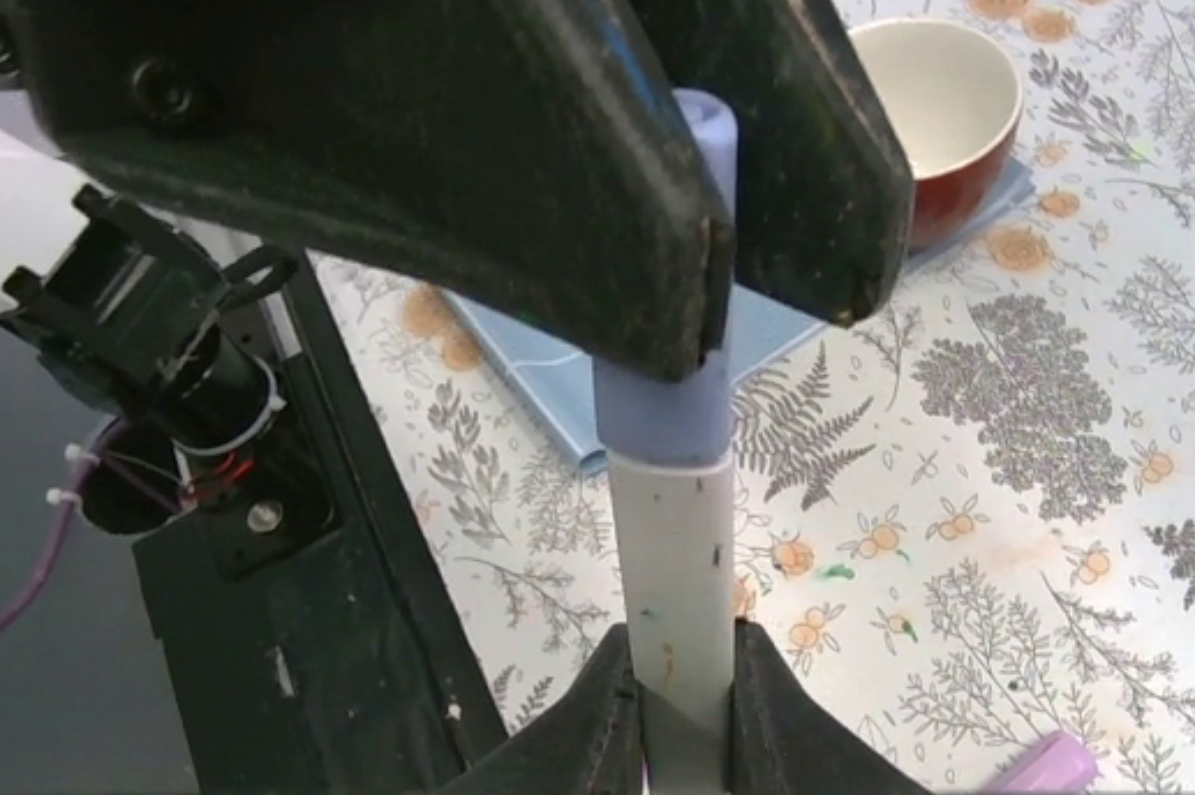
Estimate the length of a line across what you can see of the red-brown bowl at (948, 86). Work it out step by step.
True span ≈ 10.1 cm
Opposite edges: (924, 20), (977, 207)
Apparent span = √((977 - 924)² + (207 - 20)²) = 194 px
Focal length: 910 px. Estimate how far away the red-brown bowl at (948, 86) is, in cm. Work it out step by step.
Distance = focal length × true span / apparent span = 910 × 10.1 / 194 = 47.4 cm
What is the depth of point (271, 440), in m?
0.501
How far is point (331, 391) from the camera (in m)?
0.519
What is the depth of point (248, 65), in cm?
9.1
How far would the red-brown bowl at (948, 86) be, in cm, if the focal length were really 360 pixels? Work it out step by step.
Distance = focal length × true span / apparent span = 360 × 10.1 / 194 = 18.7 cm
